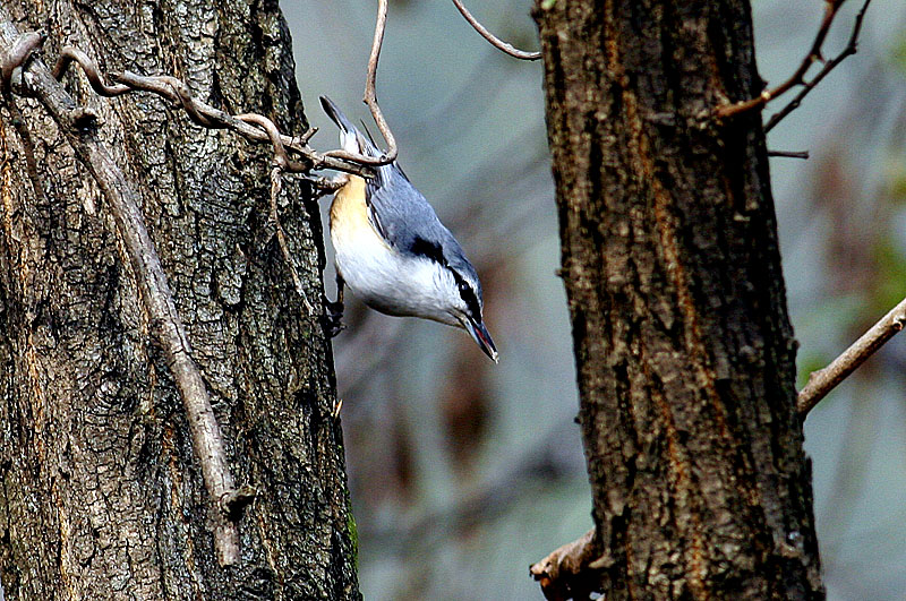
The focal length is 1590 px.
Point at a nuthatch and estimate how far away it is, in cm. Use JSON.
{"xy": [400, 246], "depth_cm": 67.6}
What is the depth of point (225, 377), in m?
0.51
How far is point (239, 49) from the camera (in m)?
0.53
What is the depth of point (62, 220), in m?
0.50
